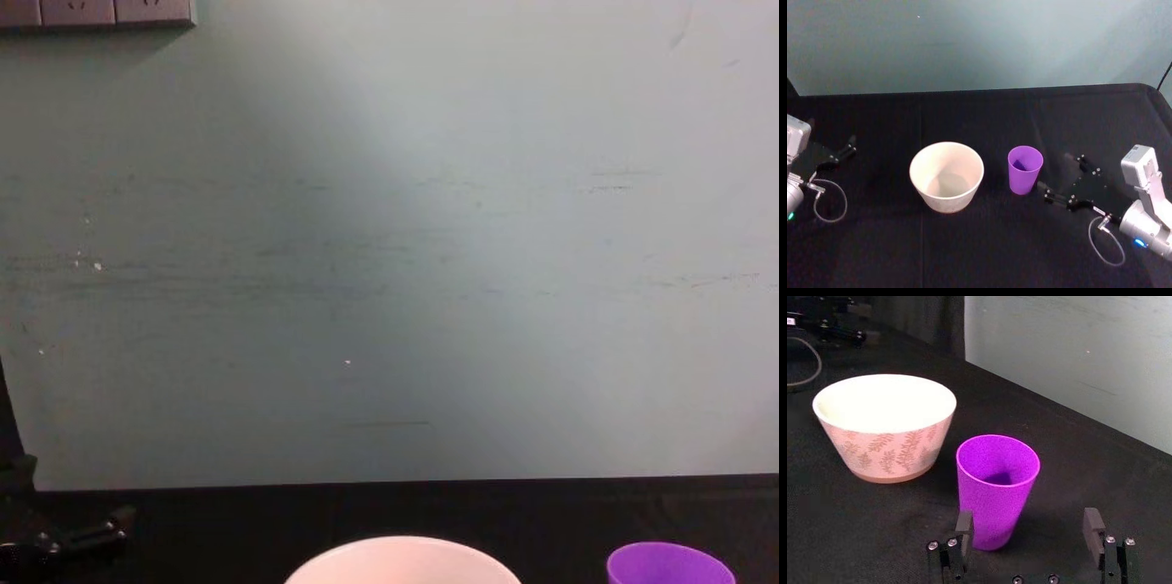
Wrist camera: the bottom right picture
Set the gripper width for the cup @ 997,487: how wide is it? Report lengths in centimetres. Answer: Roughly 5.6cm.
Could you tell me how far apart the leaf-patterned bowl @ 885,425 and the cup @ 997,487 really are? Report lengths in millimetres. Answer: ~210mm
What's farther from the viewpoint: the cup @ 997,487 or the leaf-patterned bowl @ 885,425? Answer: It's the leaf-patterned bowl.
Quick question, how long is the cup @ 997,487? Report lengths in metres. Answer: around 0.094m
